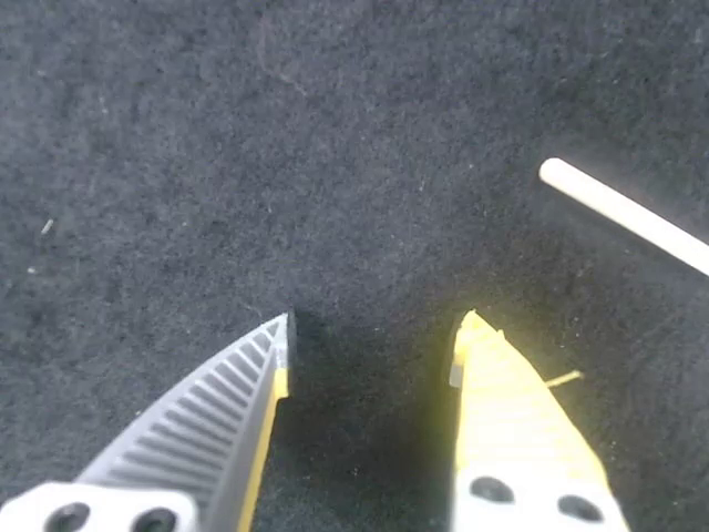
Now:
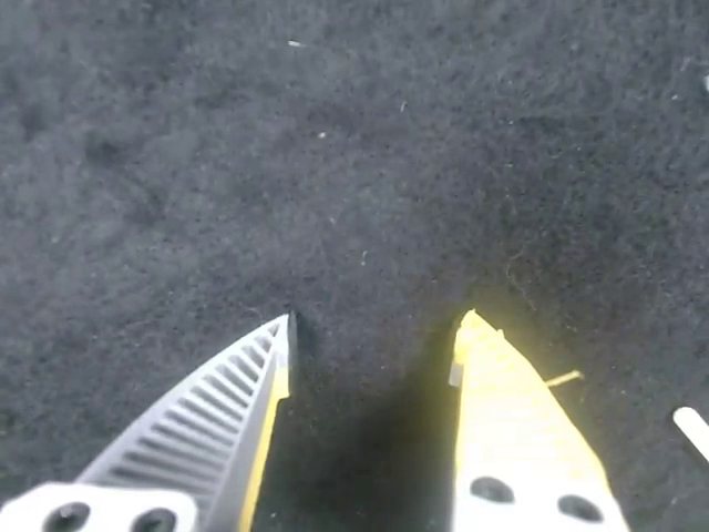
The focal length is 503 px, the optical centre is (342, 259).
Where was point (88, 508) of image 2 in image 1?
on the gripper
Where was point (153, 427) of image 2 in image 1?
on the gripper
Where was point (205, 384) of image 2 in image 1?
on the gripper
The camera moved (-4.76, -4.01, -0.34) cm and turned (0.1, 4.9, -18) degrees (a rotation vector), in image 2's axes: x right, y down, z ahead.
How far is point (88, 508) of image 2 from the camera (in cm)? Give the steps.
Match in image 1: it moves with the camera, so can't triangulate
Estimated depth ≈ 6.2 cm
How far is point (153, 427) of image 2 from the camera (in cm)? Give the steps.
Match in image 1: it moves with the camera, so can't triangulate
Estimated depth ≈ 7.6 cm
